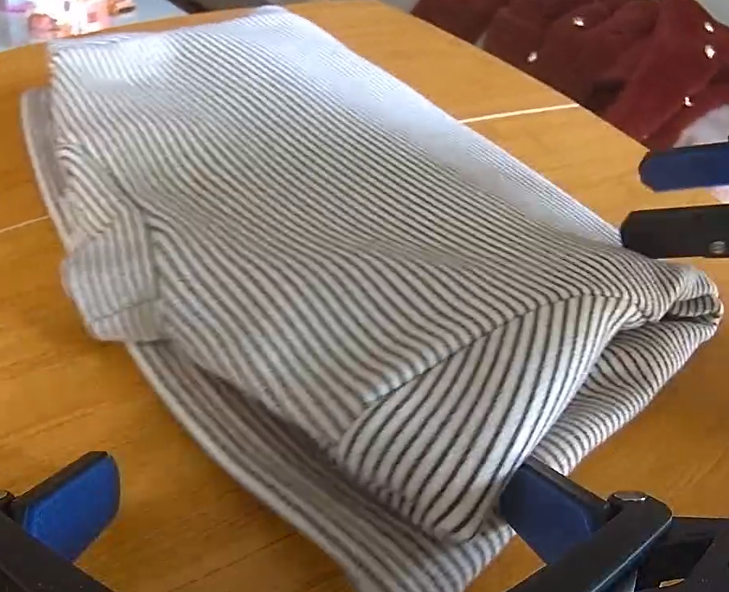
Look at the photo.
### Checking: how far is the point at column 26, row 359 from my camera right now?
Around 0.185 m.

### Please determine whether the point at column 364, row 10 is closer to the camera than the point at column 264, row 367.
Nope.

### Please compute the straight-line distance between the point at column 59, row 319 and the point at column 26, row 359.
Around 0.022 m.

### What's the camera's distance to the point at column 696, row 58?
Around 0.709 m.

### What's the depth of the point at column 124, row 118 in this frame?
Around 0.241 m.

### Quick one: depth of the point at column 59, row 319?
Around 0.202 m.

### From the point at column 124, row 118, how far is the point at column 92, row 2?
Around 0.611 m.

### What's the spatial distance between the point at column 696, row 58 and the point at column 264, row 367?
Around 0.820 m.

